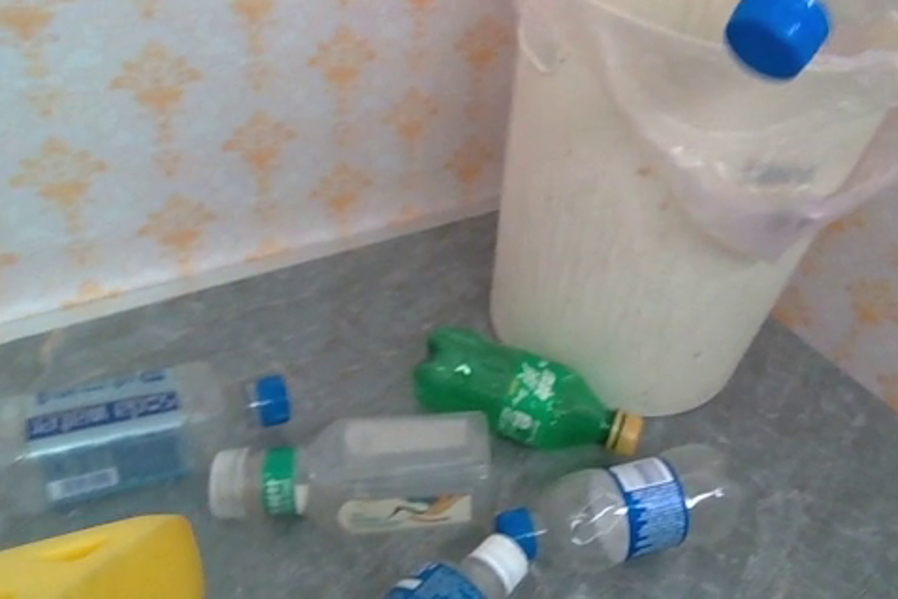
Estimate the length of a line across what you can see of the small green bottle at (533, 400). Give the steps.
Physical size ≈ 15.7 cm
Edge pixels: (424, 360), (638, 439)
Size in pixels = √((638 − 424)² + (439 − 360)²) = 228 px
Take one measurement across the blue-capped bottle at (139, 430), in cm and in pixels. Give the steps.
Physical size ≈ 6.6 cm
Edge pixels: (127, 374), (150, 483)
Size in pixels = √((150 − 127)² + (483 − 374)²) = 111 px
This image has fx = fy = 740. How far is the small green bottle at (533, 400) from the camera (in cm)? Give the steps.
Distance = focal length × physical size ÷ size in pixels = 740 × 15.7 ÷ 228 = 51.0 cm
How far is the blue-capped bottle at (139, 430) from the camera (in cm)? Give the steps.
Distance = focal length × physical size ÷ size in pixels = 740 × 6.6 ÷ 111 = 44.0 cm
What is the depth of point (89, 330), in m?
0.541
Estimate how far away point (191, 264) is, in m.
0.626
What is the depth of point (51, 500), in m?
0.414
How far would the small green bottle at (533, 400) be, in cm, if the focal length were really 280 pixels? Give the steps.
Distance = focal length × physical size ÷ size in pixels = 280 × 15.7 ÷ 228 = 19.3 cm
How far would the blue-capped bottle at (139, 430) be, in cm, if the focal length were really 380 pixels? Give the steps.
Distance = focal length × physical size ÷ size in pixels = 380 × 6.6 ÷ 111 = 22.6 cm
